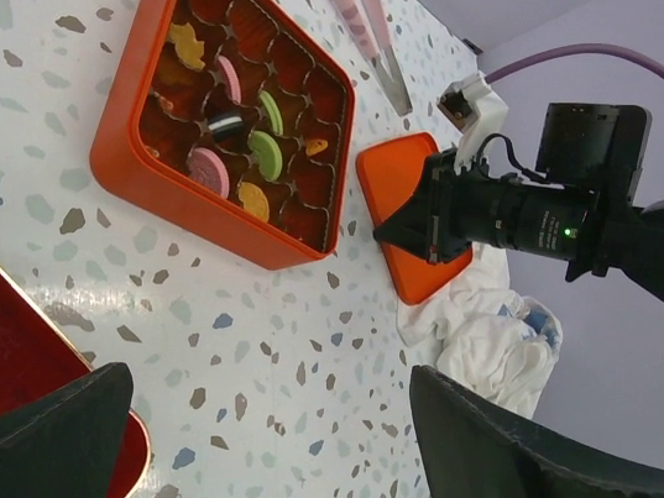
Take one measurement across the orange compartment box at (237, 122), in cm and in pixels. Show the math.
Physical size: about 19.5 cm
Edges: (113, 81), (346, 158)
Size in pixels = sqrt((346 - 113)^2 + (158 - 81)^2) = 245 px
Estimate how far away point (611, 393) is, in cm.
70.2
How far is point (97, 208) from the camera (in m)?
0.311
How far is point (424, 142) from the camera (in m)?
0.636
